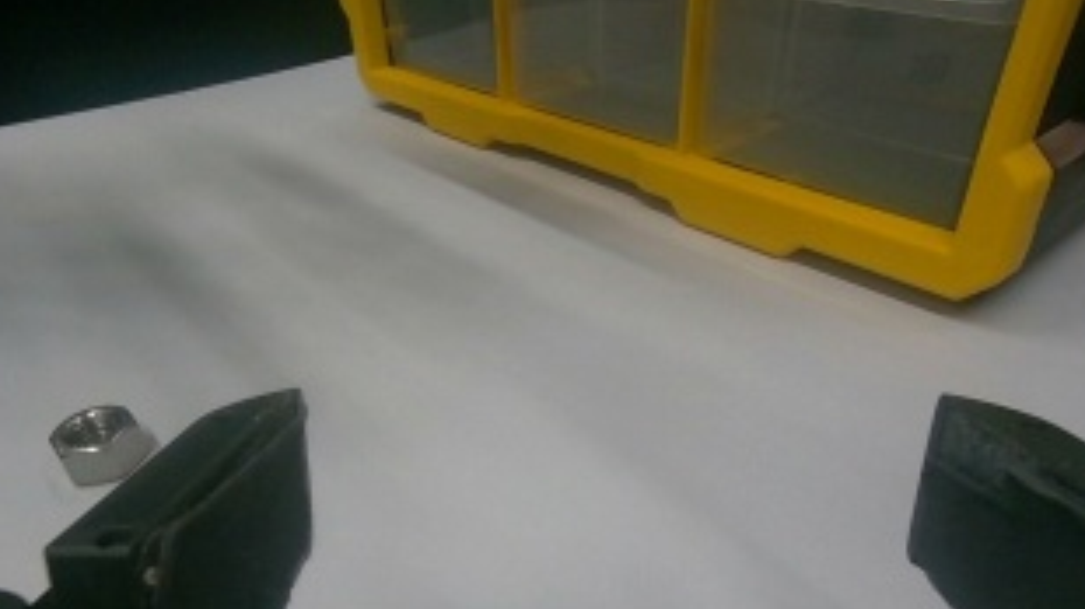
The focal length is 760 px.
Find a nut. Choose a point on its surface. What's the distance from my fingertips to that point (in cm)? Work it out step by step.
Where the fingertips would meet: pixel (593, 449), depth ≈ 11.2 cm
Nut: pixel (99, 439), depth ≈ 20.8 cm
Forward = object depth − fingertip depth = 20.8 − 11.2 = 9.6 cm
Right of the fingertips ≈ -12.8 cm
Down from the fingertips ≈ 0.4 cm
Straight-line distance = √(forward² + right² + down²) = √(9.6² + (-12.8)² + 0.4²) = 16.0 cm
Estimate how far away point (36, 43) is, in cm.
49.2
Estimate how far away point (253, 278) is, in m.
0.303
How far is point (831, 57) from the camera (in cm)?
25.5
